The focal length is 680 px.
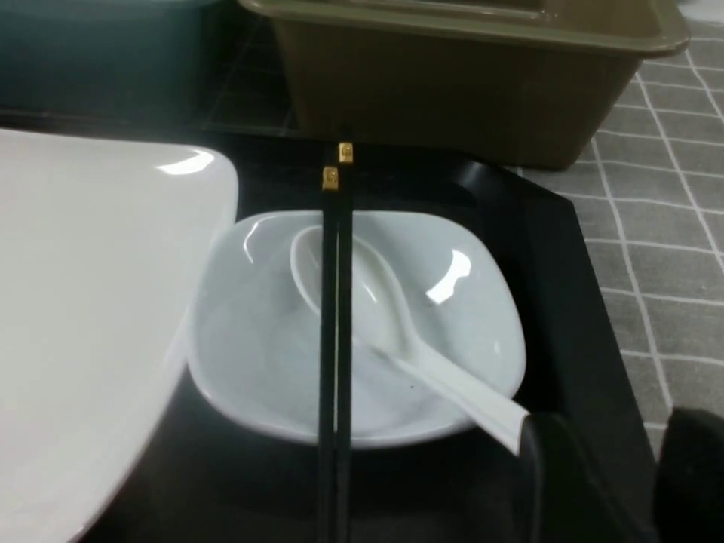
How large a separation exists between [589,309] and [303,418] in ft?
0.423

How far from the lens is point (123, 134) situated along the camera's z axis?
405 mm

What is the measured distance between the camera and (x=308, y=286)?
0.291m

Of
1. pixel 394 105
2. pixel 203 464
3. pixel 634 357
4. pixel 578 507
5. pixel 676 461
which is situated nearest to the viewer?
pixel 578 507

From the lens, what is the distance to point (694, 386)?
28.7 centimetres

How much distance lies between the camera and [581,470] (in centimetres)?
8.4

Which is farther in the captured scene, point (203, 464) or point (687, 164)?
point (687, 164)

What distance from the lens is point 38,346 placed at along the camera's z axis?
0.281 meters

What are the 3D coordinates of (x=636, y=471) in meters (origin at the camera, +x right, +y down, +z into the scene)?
(0.094, 0.069, 0.233)

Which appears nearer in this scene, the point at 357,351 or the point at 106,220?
the point at 357,351

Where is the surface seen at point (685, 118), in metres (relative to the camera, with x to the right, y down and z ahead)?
(0.217, -0.102, 0.460)

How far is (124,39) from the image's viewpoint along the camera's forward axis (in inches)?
14.92

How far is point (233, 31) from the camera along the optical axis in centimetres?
48.6

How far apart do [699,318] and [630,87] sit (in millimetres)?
232

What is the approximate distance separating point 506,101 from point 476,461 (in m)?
0.196

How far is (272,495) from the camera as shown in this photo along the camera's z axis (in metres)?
0.238

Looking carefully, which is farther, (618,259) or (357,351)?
(618,259)

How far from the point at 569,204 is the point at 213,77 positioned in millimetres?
258

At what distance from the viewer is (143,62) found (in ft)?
1.286

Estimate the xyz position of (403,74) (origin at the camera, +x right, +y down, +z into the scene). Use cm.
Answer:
(2.1, -10.0, 34.9)

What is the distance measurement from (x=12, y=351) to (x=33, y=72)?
0.622 ft

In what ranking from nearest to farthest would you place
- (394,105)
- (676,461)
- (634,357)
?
(676,461) < (634,357) < (394,105)

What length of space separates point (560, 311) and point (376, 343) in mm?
78
